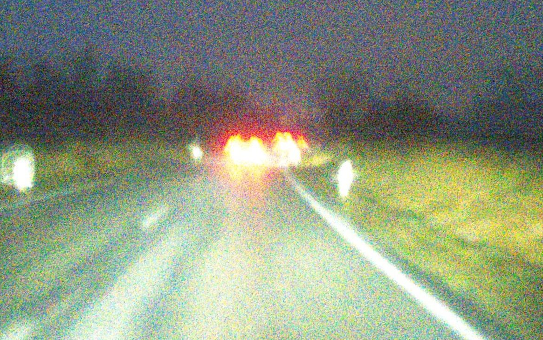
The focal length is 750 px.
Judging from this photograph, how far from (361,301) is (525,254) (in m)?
5.37

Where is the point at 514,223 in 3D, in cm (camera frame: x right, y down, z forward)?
(468, 97, 1473)

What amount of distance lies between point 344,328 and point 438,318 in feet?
3.46

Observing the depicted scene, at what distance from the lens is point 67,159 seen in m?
37.5

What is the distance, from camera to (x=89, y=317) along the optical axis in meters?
6.55

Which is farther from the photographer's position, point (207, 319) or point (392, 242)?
point (392, 242)

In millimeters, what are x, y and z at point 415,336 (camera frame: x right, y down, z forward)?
(1179, 1303, 6285)

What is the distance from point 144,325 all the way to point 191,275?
2237 mm

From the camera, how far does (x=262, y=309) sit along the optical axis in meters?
7.03

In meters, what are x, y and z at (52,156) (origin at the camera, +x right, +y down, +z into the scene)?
(-10.61, -0.60, 36.13)

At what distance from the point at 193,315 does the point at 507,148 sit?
20.9m

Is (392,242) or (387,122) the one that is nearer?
(392,242)

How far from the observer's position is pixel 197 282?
26.9 feet

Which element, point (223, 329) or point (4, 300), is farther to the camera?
point (4, 300)

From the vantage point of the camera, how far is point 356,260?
10.3 meters

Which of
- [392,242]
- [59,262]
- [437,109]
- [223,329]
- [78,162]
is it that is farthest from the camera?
[78,162]

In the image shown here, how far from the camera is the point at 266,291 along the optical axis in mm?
7970

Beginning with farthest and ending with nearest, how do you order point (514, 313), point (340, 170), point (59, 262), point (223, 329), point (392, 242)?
point (340, 170) → point (392, 242) → point (59, 262) → point (514, 313) → point (223, 329)

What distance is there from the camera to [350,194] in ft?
71.4

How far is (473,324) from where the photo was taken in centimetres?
667

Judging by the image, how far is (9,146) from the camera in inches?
1339

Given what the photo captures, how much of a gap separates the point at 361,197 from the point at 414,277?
501 inches

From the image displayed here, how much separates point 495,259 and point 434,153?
60.4 ft
